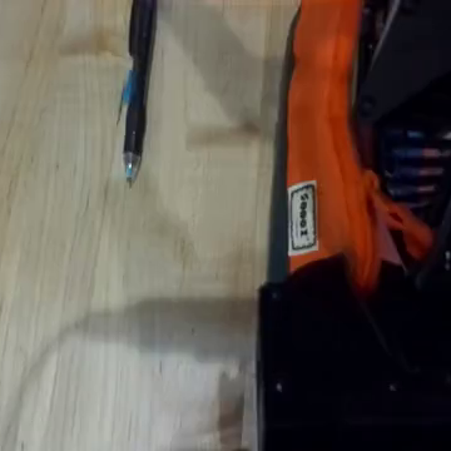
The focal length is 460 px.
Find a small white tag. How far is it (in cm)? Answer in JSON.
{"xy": [303, 214], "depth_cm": 20.5}
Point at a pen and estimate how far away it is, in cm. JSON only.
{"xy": [135, 85], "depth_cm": 29.3}
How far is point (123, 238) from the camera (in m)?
0.27
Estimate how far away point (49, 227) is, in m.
0.27
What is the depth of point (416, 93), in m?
0.18
